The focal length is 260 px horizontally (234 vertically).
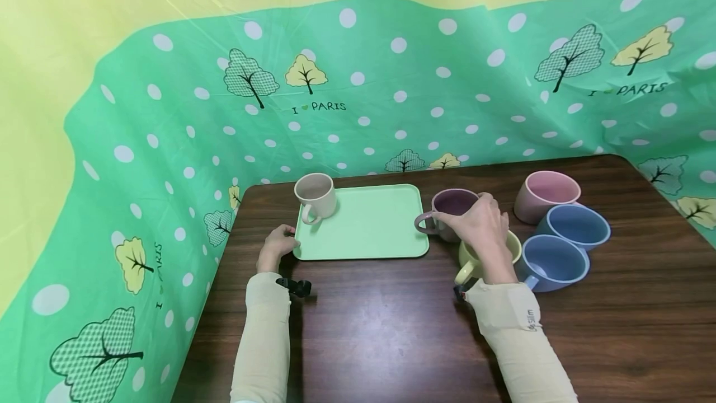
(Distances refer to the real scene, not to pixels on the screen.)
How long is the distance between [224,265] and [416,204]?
482 millimetres

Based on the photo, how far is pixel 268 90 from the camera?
0.508 m

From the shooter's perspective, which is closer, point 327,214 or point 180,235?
point 180,235

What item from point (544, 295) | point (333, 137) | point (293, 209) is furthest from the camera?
point (293, 209)

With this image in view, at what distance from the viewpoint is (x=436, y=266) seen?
54.2 cm

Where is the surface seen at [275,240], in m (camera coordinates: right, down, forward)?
(-0.148, 0.087, 0.531)

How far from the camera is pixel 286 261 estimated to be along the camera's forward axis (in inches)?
23.59

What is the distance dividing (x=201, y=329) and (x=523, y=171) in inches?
33.40

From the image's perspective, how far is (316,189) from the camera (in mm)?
589

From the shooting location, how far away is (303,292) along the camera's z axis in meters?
0.478

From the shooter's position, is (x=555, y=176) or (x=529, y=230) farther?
(x=529, y=230)

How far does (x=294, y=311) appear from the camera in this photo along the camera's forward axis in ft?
1.723

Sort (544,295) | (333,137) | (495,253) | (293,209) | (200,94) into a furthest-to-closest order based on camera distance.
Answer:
(293,209)
(333,137)
(200,94)
(544,295)
(495,253)

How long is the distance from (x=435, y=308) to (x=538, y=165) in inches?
19.63

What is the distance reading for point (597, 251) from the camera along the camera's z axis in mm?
516

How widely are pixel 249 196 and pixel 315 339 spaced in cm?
46.4

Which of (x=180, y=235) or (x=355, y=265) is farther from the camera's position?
(x=355, y=265)

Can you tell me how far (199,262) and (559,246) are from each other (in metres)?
0.661

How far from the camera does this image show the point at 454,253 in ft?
1.791

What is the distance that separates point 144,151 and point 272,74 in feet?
0.861

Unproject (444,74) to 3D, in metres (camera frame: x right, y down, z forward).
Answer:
(0.171, -0.254, 0.465)

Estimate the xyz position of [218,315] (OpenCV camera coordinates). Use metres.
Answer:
(-0.271, 0.262, 0.543)

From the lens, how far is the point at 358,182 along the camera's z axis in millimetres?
747
